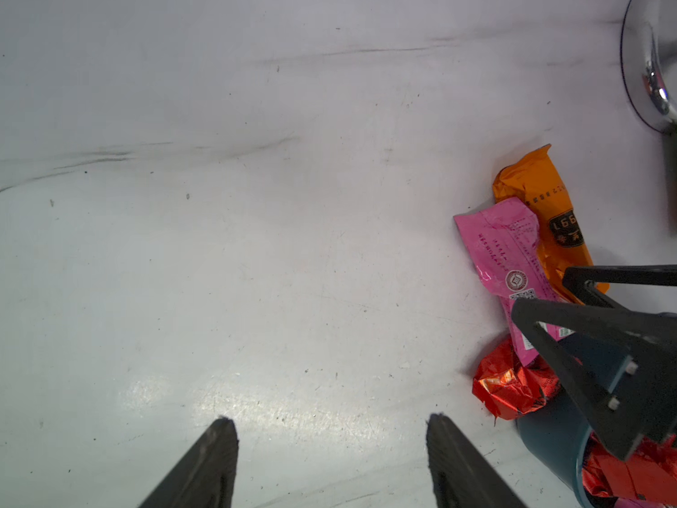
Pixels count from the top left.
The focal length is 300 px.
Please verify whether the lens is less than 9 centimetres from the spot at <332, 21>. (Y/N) N
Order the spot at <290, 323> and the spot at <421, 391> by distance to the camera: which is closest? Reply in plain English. Looking at the spot at <290, 323> and the spot at <421, 391>, what sits nearer the lens is the spot at <290, 323>.
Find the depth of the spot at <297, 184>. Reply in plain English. Looking through the camera, the spot at <297, 184> is about 21.1 centimetres away.
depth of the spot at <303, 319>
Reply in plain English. The camera is separated from the spot at <303, 319> by 22.1 centimetres.
